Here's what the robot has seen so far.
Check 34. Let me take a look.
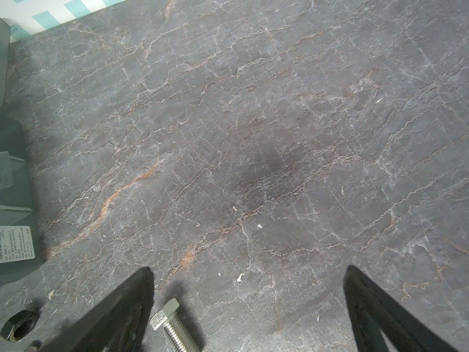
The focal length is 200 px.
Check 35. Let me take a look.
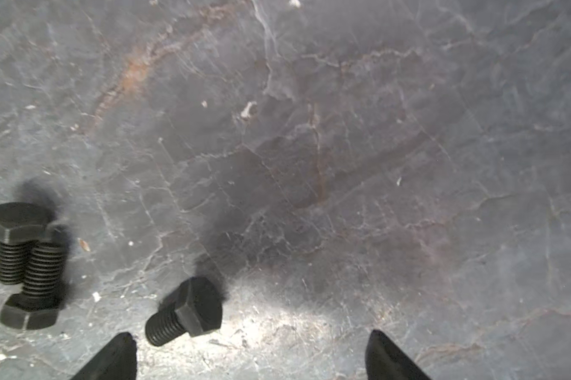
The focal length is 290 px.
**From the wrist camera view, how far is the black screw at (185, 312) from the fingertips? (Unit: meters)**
0.033 metres.

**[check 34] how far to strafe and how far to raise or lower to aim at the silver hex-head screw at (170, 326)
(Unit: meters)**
Left 0.065 metres, down 0.101 metres.

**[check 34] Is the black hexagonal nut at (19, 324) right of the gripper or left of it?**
Left.

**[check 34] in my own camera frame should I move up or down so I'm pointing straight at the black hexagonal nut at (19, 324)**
Down.

